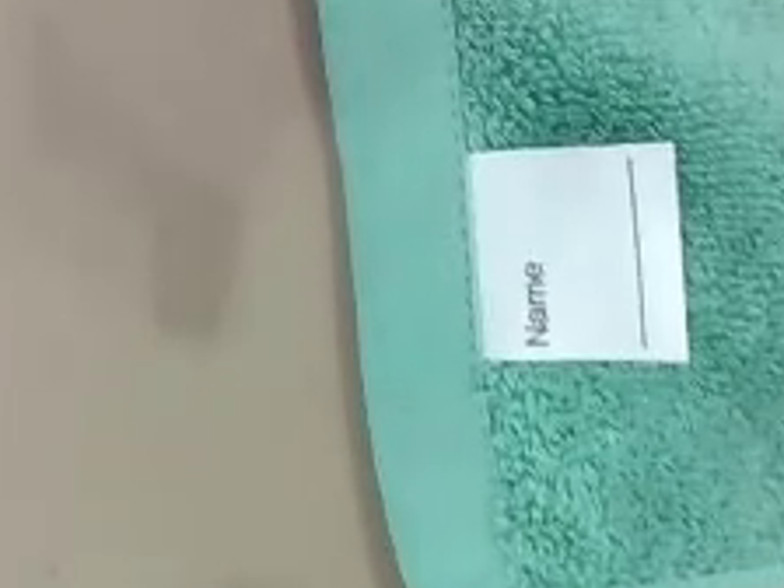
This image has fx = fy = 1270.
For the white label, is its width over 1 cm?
Yep.
